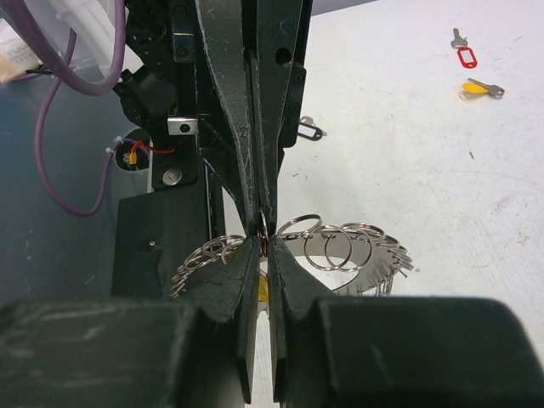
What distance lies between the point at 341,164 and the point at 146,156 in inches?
11.84

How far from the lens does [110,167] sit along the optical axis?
0.539m

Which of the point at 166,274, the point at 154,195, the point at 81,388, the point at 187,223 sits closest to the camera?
the point at 81,388

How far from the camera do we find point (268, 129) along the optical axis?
0.148 metres

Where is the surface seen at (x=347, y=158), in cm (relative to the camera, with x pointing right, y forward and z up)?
(10.9, 47.5, 6.3)

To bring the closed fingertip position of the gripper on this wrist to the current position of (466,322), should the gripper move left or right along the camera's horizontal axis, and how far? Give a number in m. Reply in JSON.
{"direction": "right", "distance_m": 0.022}

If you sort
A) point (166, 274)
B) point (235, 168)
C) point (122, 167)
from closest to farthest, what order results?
point (235, 168) < point (166, 274) < point (122, 167)

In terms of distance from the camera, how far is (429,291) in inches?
14.58

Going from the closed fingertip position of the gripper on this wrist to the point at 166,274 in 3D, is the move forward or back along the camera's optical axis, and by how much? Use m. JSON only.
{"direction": "forward", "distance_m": 0.279}

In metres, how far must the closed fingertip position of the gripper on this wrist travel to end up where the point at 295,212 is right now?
0.300

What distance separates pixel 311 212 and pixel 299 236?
28.0cm

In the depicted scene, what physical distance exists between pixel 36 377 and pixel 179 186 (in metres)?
0.481

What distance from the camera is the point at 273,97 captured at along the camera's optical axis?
5.89 inches

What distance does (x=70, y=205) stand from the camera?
51.1cm

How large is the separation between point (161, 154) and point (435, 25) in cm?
52.1

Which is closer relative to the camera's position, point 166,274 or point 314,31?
point 166,274

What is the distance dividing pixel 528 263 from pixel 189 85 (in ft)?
1.315

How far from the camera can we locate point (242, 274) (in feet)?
0.321

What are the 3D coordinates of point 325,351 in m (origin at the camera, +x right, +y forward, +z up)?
(0.006, 0.034, -0.015)

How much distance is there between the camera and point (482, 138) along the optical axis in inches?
17.98

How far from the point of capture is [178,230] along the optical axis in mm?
458

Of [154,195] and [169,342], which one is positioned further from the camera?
[154,195]

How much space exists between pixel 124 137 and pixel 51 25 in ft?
0.857

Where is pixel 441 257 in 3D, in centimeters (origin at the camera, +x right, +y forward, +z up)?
(19.9, 38.7, -6.3)

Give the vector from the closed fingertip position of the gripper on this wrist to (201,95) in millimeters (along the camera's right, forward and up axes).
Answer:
(-33, 26, 75)

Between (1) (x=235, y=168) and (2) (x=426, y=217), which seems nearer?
(1) (x=235, y=168)

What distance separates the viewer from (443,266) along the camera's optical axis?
0.382 meters
